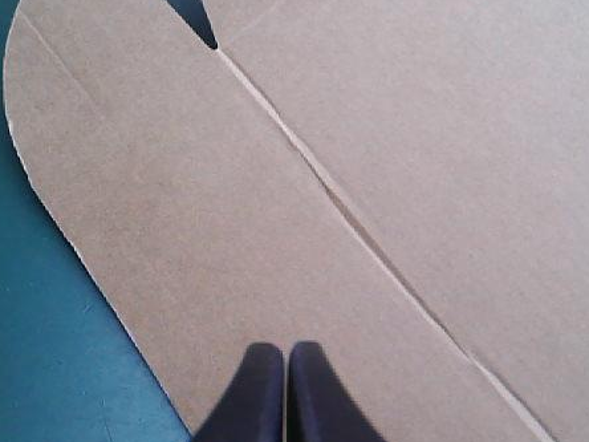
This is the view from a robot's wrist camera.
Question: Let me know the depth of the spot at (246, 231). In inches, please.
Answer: 10.4 in

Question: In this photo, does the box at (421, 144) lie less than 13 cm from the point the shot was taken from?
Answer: no

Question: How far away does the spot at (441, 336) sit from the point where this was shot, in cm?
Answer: 24.8 cm

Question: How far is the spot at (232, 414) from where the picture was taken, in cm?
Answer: 9.1 cm

